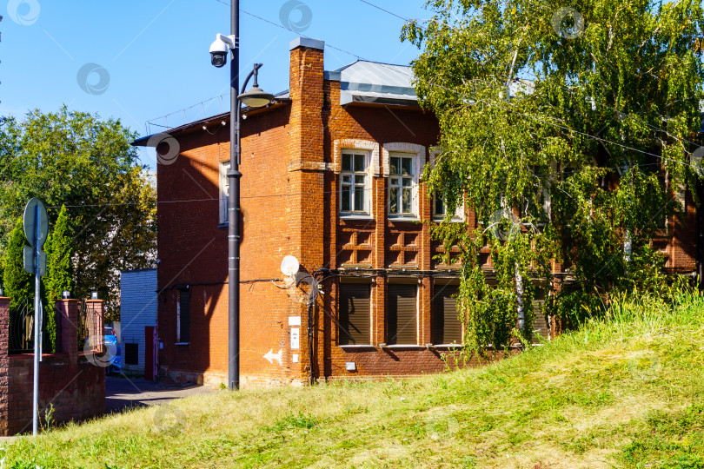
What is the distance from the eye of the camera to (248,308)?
22781mm

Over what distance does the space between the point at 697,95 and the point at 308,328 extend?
10.9m

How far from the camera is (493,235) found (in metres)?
17.5

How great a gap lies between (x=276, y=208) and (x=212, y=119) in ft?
13.1

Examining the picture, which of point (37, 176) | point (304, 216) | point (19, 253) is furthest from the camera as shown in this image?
point (37, 176)

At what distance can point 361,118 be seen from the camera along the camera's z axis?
71.3 feet

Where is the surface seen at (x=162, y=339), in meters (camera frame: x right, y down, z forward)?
(-6.33, 3.49, 27.00)

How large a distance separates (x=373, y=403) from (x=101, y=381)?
27.0 ft

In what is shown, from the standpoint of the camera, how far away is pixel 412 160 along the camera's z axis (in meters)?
22.4

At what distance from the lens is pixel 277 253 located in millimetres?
21641

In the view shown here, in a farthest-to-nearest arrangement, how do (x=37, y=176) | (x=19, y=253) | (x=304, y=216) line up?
(x=37, y=176) > (x=304, y=216) > (x=19, y=253)

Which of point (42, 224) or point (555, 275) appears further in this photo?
point (555, 275)

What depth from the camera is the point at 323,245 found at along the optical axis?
21.2 m

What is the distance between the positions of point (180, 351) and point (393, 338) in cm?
783

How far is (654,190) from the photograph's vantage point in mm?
18984

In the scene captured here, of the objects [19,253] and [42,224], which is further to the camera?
[19,253]

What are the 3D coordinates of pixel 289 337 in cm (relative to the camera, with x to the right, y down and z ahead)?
(-162, 268, 2105)

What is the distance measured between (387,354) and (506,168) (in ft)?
23.0

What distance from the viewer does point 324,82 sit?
2147 cm

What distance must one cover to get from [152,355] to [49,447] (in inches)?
653

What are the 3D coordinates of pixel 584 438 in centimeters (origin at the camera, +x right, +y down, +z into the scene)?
(249, 218, 866)

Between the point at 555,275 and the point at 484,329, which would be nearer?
the point at 484,329

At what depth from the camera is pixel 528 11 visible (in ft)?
59.2
